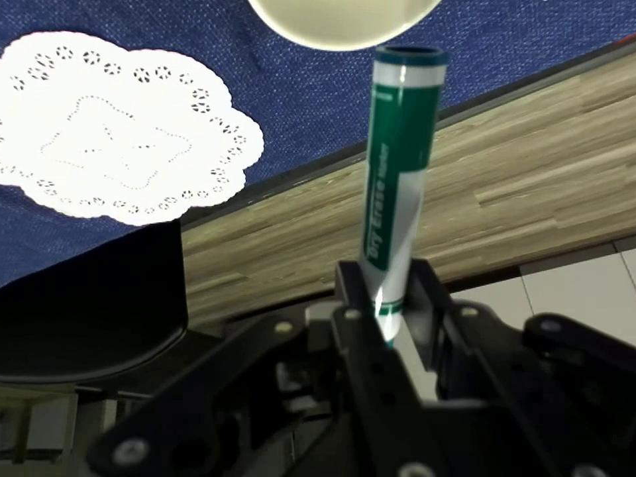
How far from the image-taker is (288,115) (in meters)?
0.415

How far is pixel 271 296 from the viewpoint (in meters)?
3.197

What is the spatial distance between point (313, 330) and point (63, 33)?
0.980 feet

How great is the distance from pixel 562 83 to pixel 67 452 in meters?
4.679

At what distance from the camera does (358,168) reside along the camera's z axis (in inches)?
78.48

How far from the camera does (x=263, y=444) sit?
0.111 metres

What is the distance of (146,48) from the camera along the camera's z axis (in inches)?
13.16

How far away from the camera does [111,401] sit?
4.616 meters

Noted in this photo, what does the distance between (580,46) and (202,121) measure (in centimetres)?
30.2

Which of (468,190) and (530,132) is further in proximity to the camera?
(468,190)

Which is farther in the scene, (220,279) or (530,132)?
(220,279)

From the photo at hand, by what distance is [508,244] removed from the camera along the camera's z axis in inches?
109.33

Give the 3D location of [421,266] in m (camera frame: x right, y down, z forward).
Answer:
(0.034, 0.009, 0.161)

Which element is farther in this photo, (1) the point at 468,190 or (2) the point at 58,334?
(1) the point at 468,190

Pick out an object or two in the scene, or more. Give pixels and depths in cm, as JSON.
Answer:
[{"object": "green marker", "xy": [397, 185], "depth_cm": 13.6}]

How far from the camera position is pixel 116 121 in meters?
0.394

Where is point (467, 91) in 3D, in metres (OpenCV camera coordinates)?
(0.126, -0.125, 0.418)

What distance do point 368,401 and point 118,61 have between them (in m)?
0.332
